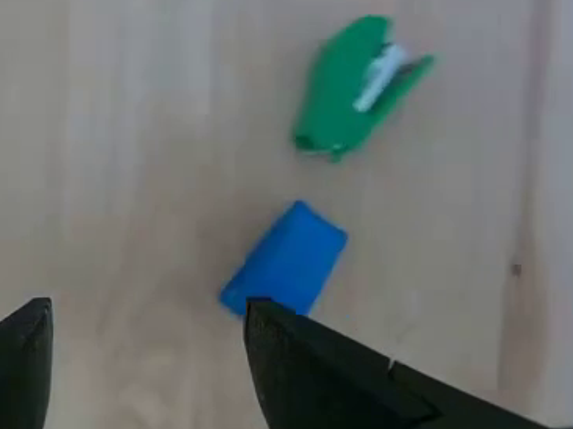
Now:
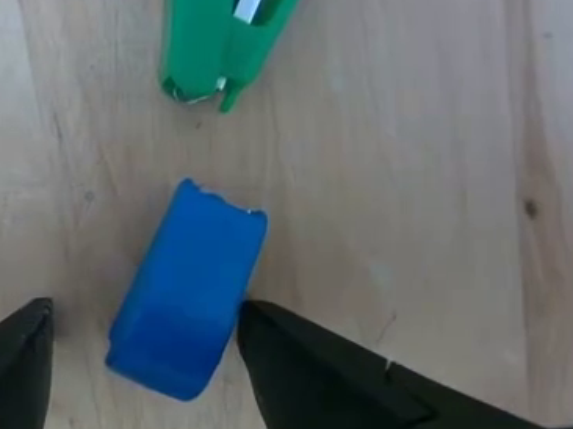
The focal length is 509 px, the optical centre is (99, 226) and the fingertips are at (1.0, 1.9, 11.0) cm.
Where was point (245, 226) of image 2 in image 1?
[331, 239]
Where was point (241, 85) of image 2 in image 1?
[349, 149]
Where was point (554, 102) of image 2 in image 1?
[544, 203]
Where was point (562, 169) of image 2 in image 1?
[541, 249]
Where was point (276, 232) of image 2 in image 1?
[346, 252]
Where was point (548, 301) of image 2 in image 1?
[518, 335]
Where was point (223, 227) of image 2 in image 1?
[317, 237]
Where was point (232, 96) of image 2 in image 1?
[341, 155]
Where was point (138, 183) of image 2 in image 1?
[264, 199]
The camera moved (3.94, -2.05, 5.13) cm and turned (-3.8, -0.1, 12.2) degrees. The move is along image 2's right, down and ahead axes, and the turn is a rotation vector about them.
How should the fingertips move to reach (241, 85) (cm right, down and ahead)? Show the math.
Match in image 1: (349, 149)
Lens distortion: small
Without the rotation = (349, 149) rotated by (3.8, 0.1, -12.2) degrees = (328, 62)
Shift in x = 328 − 241 = 87 px
Pixels from centre = 328 − 99 = 229 px
Depth = (focal length × move right − pixels from centre × move ahead) / shift = (509 × 3.94 − 229 × 5.13) / 87 = (2005.46 − 1174.77) / 87 = 830.69 / 87 = 9.5 cm
Right of the camera = (x − centre x) × depth / focal length = (241 − 99) × 9.5 / 509 = 2.7 cm
Down from the camera = (y − centre y) × depth / focal length = (85 − 226) × 9.5 / 509 = -2.6 cm
From the fingertips = (right, down, depth) − fingertips = (2.7, -2.6, 9.5) − (1.0, 1.9, 11.0) = (1.7, -4.5, -1.5) cm
If I closed now, would that point be between the fingertips? no
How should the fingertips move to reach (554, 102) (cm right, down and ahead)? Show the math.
Match in image 1: (544, 203)
Lens distortion: small
Without the rotation = (544, 203) rotated by (3.8, 0.1, -12.2) degrees = (532, 74)
Shift in y = 74 − 102 = -28 px
Pixels from centre = 74 − 226 = -152 px
Depth = (focal length × move down − pixels from centre × move ahead) / shift = (509 × (-2.05) − (-152) × 5.13) / (-28) = (-1043.45 − (-779.76)) / (-28) = -263.69 / (-28) = 9.4 cm
Right of the camera = (x − centre x) × depth / focal length = (554 − 99) × 9.4 / 509 = 8.4 cm
Down from the camera = (y − centre y) × depth / focal length = (102 − 226) × 9.4 / 509 = -2.3 cm
From the fingertips = (right, down, depth) − fingertips = (8.4, -2.3, 9.4) − (1.0, 1.9, 11.0) = (7.4, -4.2, -1.6) cm
If I closed now, would that point be between the fingertips? no
